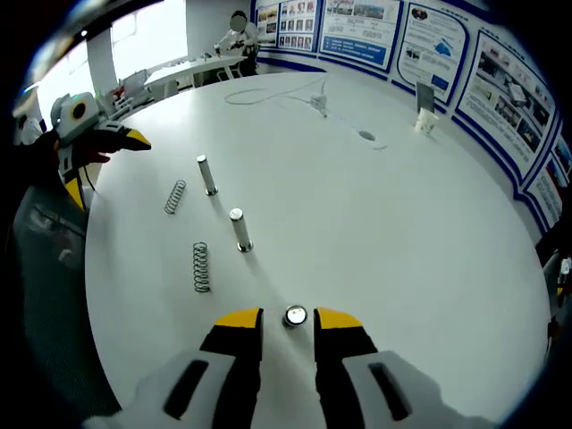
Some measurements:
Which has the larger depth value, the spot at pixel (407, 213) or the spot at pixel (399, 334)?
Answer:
the spot at pixel (407, 213)
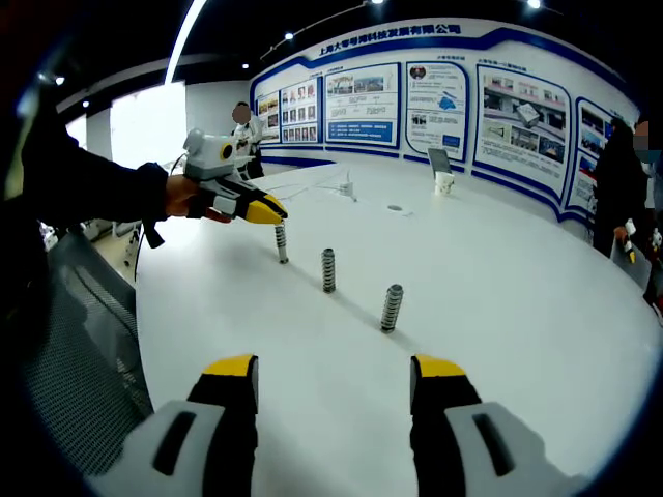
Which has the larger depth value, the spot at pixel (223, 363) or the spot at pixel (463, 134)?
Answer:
the spot at pixel (463, 134)
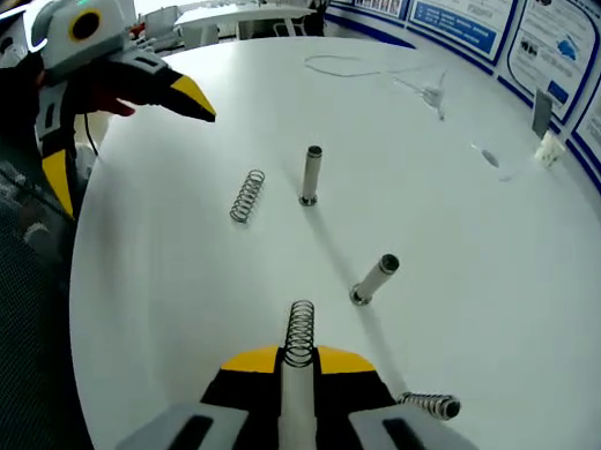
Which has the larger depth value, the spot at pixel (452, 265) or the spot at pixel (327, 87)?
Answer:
the spot at pixel (327, 87)
